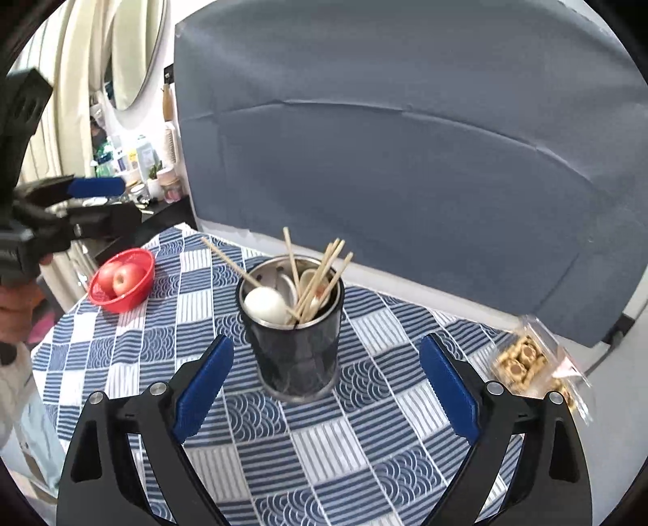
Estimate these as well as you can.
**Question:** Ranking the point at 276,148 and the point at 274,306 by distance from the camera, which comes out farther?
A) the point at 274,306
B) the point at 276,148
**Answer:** B

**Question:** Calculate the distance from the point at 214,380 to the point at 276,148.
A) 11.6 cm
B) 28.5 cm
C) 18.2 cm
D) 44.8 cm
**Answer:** D

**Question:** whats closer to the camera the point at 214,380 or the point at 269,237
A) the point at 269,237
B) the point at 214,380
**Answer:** B

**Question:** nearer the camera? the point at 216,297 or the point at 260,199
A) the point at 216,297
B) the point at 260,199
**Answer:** A

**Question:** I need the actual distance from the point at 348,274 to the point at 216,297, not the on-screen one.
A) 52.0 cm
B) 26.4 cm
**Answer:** B

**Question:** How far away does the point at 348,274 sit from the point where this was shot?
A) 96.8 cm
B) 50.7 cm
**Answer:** B

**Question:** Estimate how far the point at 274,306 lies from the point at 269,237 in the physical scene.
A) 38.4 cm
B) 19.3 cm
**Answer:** A

